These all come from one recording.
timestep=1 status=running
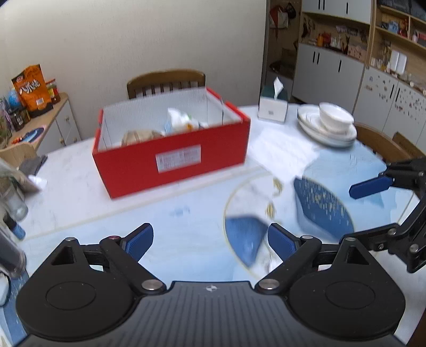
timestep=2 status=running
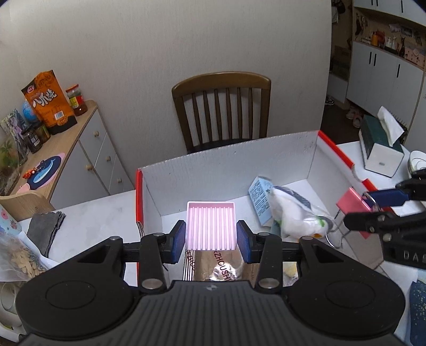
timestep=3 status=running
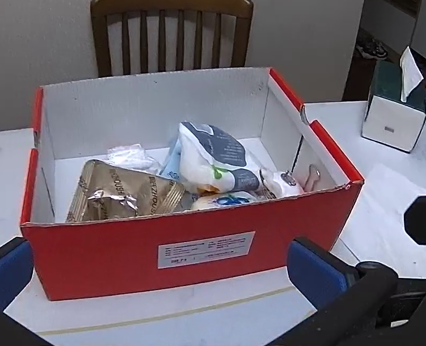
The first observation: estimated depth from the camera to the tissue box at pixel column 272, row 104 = 0.543 meters
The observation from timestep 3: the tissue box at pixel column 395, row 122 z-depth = 0.526 meters
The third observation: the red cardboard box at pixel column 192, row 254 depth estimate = 0.321 meters
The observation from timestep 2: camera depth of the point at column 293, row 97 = 1.008 meters
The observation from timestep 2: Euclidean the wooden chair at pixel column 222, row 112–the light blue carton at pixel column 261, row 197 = 0.769 meters
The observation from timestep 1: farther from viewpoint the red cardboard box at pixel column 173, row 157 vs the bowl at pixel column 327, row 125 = The bowl
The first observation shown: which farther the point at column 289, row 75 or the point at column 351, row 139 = The point at column 289, row 75
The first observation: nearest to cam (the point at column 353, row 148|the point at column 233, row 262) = The point at column 233, row 262
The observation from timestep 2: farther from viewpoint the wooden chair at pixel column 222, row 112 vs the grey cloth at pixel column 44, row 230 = The wooden chair
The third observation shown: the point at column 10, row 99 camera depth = 1.101 meters
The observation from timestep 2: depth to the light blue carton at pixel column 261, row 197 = 0.291 meters
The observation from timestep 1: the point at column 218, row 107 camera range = 0.450 meters
